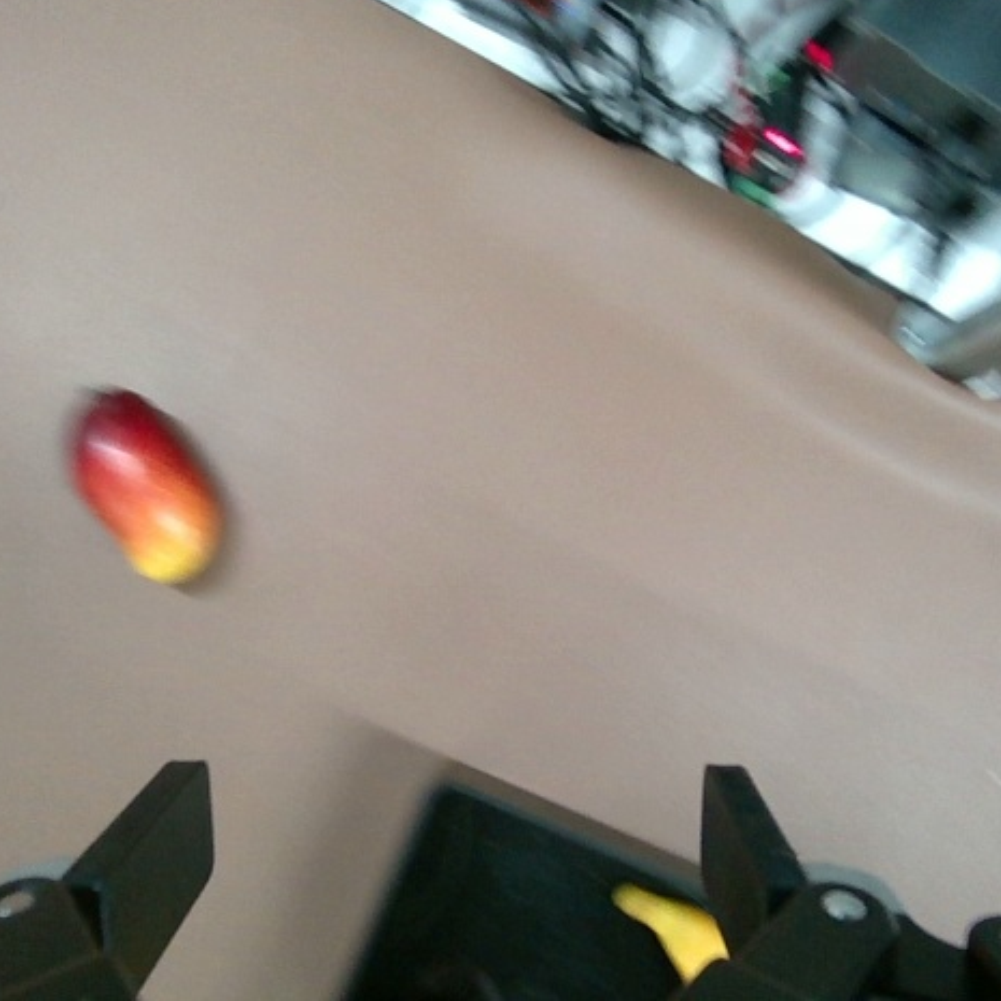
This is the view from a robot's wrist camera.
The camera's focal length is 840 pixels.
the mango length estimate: 11.8 cm
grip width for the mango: 6.7 cm
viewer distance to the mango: 48.6 cm
